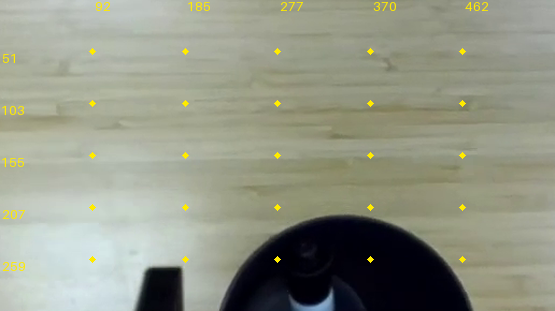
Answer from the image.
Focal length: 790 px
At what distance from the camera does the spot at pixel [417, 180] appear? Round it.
Close to 40 centimeters.
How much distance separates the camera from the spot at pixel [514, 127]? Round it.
Estimated at 41 centimeters.
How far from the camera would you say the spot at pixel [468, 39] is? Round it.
Maybe 41 centimeters.
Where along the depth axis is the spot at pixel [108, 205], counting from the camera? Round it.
Close to 38 centimeters.
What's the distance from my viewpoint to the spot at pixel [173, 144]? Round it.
It's 39 centimeters away.
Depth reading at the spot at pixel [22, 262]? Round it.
It's about 37 centimeters away.
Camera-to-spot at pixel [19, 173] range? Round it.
Estimated at 38 centimeters.
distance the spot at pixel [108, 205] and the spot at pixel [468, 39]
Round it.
Looks like 20 centimeters.
